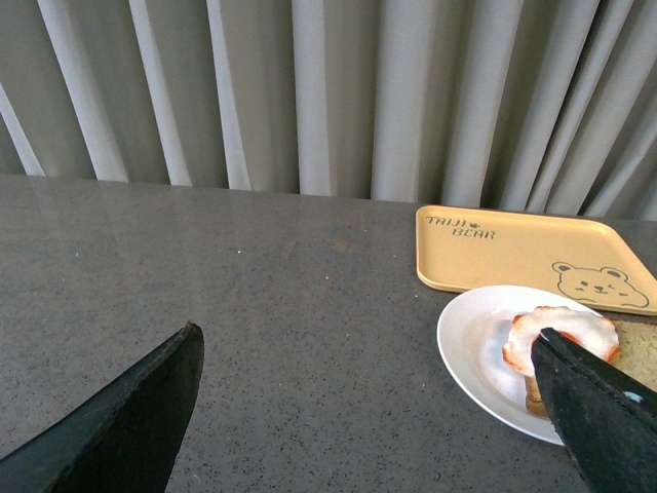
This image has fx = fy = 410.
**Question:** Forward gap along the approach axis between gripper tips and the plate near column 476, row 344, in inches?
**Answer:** About 9 inches, forward only.

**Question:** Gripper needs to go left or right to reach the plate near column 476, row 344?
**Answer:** It's right for the plate near column 476, row 344.

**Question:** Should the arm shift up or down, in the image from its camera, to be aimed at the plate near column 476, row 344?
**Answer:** Move down in the image.

